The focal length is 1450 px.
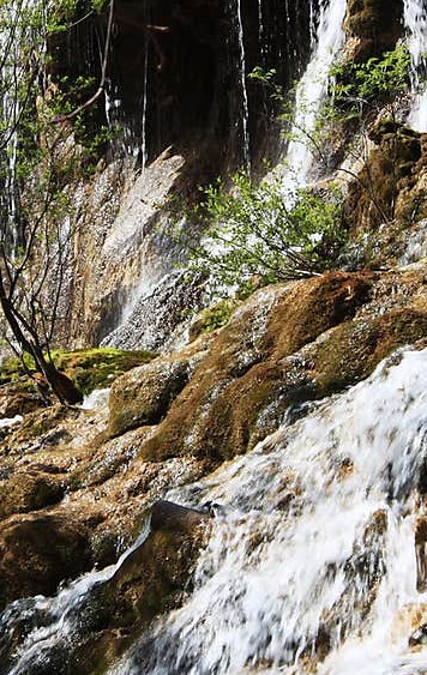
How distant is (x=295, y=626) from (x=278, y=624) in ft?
0.29

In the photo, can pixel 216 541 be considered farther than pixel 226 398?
No

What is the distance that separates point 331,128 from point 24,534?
8396 millimetres

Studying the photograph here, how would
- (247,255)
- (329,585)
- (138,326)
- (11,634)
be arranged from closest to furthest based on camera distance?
1. (329,585)
2. (11,634)
3. (247,255)
4. (138,326)

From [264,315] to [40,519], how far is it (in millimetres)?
1825

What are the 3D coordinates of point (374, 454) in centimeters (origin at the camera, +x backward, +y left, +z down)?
(-625, -69, 50)

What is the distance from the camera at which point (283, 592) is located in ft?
19.3

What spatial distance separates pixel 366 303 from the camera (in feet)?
25.8

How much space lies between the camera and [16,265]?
11925mm

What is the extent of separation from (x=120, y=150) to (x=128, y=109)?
0.52 metres

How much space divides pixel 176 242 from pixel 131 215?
1397 millimetres

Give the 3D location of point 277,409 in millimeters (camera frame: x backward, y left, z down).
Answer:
(-7399, -325, 365)

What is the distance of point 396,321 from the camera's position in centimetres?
731

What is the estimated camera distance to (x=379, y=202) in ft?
33.2

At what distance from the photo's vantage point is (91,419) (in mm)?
9782

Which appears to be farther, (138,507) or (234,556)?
(138,507)

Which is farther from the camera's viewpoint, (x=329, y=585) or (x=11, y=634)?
(x=11, y=634)

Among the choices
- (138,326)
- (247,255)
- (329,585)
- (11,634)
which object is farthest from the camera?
(138,326)

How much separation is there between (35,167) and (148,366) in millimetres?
3182

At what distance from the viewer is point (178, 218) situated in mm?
16211

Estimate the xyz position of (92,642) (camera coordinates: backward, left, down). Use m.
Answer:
(-6.36, 0.53, 1.33)

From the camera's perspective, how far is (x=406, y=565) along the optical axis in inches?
222

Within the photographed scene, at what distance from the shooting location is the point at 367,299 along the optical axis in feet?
25.9
